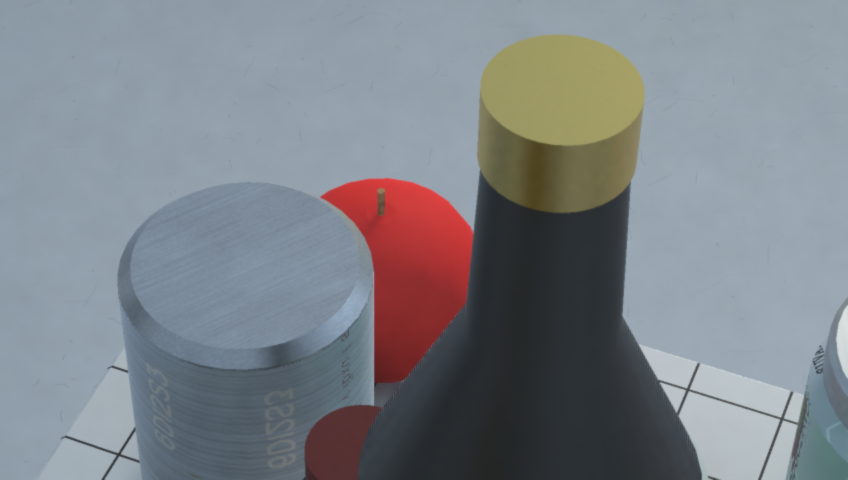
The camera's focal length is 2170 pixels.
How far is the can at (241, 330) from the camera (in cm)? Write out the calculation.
Actual size ~ 7.2 cm
Edges: (123, 330), (373, 330)
Apparent size = 373 - 123 = 250 px
Depth = focal length * actual size / apparent size = 2170 * 7.2 / 250 = 62.5 cm
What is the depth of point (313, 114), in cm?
192.8
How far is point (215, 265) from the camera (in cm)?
62.3
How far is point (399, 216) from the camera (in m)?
0.70
